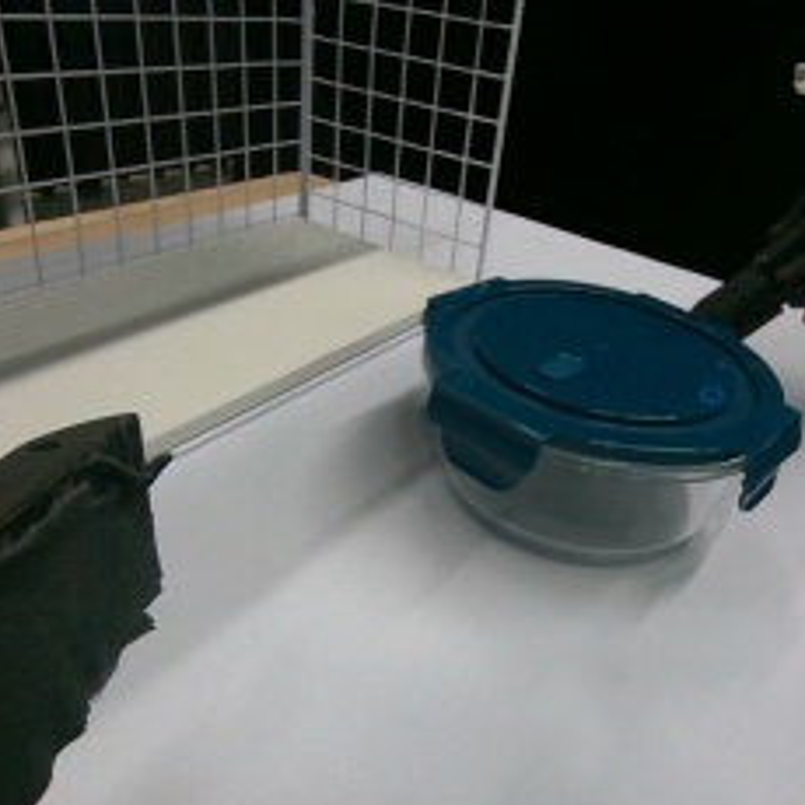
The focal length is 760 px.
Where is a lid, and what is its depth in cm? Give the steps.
Pixel: (575, 369)
Edge pixels: (430, 377), (787, 402)
Apparent span = √((787 - 430)² + (402 - 377)²) = 358 px
Real span ≈ 15.0 cm
Distance = focal length · real span / apparent span = 760 · 15.0 / 358 = 31.8 cm
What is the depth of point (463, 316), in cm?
35.0
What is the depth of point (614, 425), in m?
0.289
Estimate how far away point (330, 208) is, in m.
0.622
